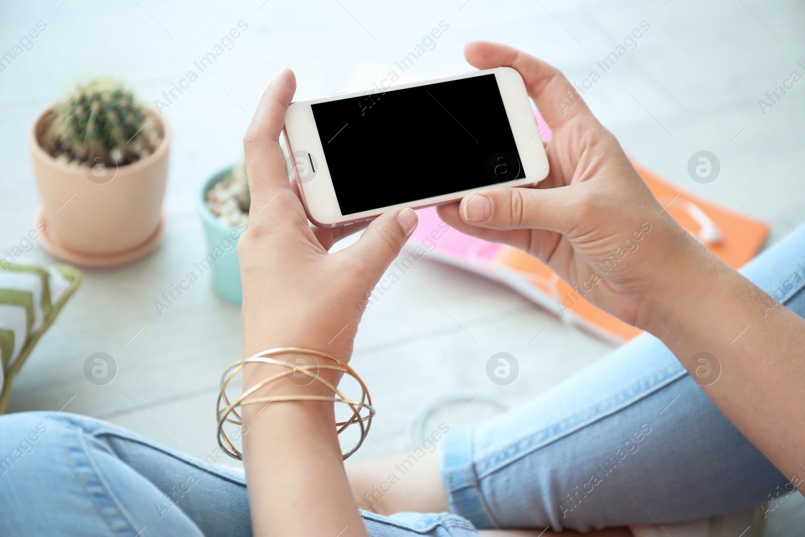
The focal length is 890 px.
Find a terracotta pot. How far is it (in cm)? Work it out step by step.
Location: (100, 202)
Endpoints: (36, 186), (160, 215)
Size in the image = √((160 − 36)² + (215 − 186)²) = 127 px
True size ≈ 9.1 cm
Distance = focal length × true size ÷ size in the image = 890 × 9.1 ÷ 127 = 63.8 cm
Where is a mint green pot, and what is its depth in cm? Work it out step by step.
Location: (220, 246)
Endpoints: (209, 178), (229, 301)
Size in the image = √((229 − 209)² + (301 − 178)²) = 125 px
True size ≈ 8.9 cm
Distance = focal length × true size ÷ size in the image = 890 × 8.9 ÷ 125 = 63.4 cm
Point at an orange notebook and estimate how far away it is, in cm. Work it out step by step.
Location: (553, 289)
Endpoints: (410, 248), (766, 233)
Size in the image = √((766 − 410)² + (248 − 233)²) = 356 px
True size ≈ 28.8 cm
Distance = focal length × true size ÷ size in the image = 890 × 28.8 ÷ 356 = 72.0 cm
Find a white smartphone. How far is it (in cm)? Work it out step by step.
Location: (412, 144)
Endpoints: (292, 163), (535, 125)
Size in the image = √((535 − 292)² + (163 − 125)²) = 246 px
True size ≈ 13.4 cm
Distance = focal length × true size ÷ size in the image = 890 × 13.4 ÷ 246 = 48.5 cm
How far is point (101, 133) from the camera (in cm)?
61.3
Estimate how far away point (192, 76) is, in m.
0.81
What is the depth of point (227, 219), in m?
0.62
